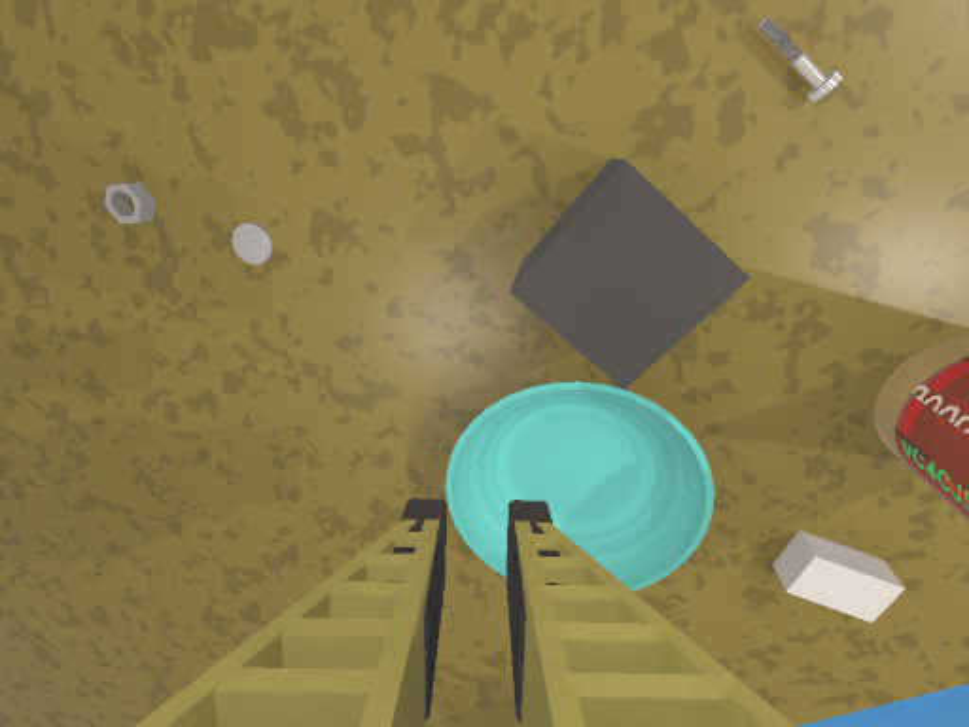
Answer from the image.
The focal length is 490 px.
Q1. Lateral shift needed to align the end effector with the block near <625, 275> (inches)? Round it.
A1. Something like 2 inches to the right.

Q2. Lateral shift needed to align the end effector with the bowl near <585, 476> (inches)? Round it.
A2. Something like 2 inches to the right.

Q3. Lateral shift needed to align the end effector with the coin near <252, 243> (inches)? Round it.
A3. Something like 4 inches to the left.

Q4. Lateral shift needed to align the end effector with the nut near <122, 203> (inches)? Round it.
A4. Something like 6 inches to the left.

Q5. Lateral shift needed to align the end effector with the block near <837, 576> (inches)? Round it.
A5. Something like 6 inches to the right.

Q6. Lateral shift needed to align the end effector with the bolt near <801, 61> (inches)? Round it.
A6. Something like 4 inches to the right.

